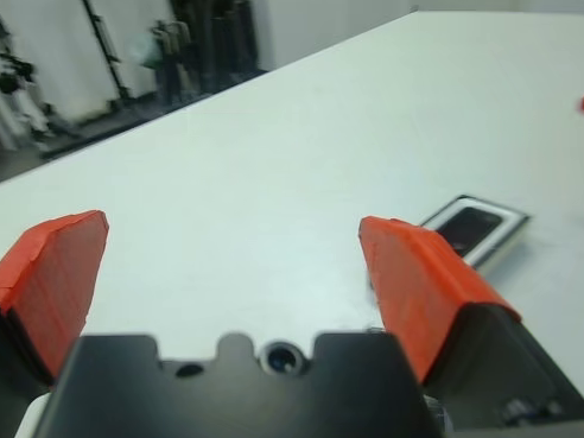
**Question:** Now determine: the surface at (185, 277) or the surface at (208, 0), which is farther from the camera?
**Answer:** The surface at (208, 0).

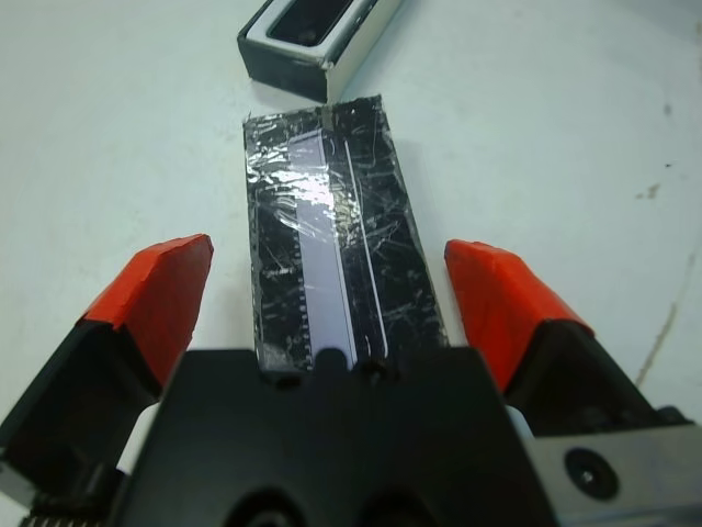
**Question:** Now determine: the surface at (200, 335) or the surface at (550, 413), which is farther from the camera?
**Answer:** The surface at (200, 335).

